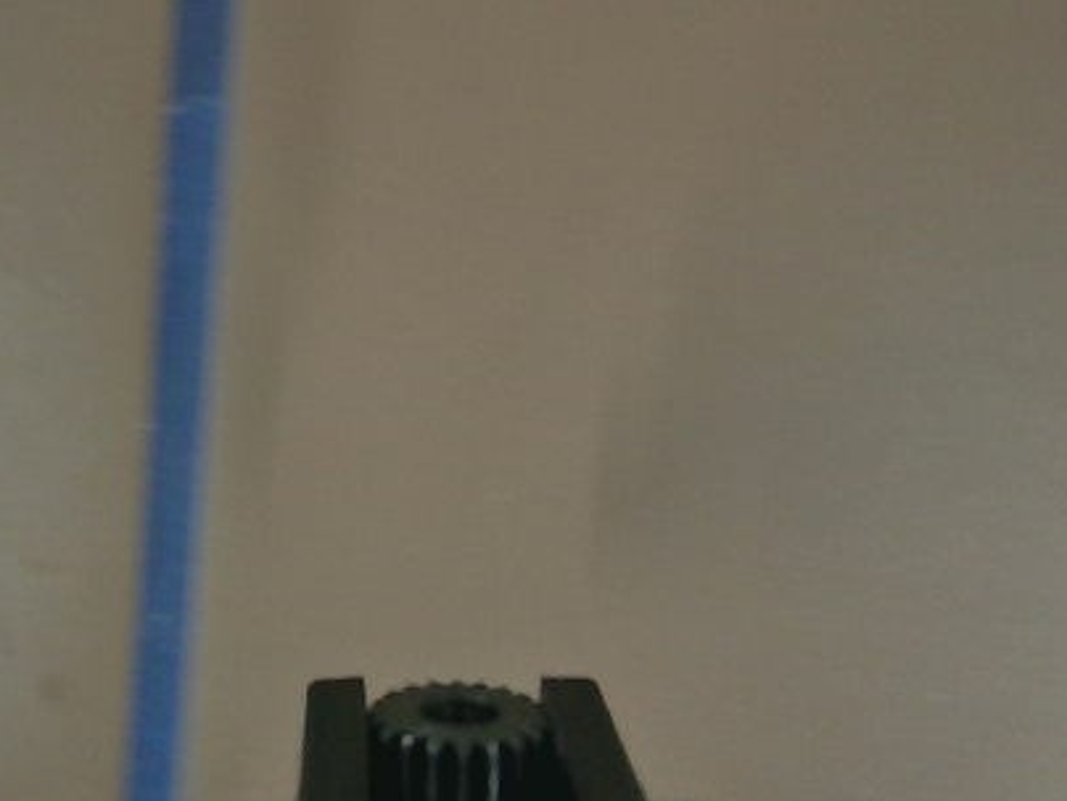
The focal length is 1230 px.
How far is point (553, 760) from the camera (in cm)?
13.5
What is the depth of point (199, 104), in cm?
20.3
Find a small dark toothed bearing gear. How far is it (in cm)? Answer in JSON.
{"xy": [458, 752], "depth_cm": 13.3}
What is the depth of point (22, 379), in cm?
21.2
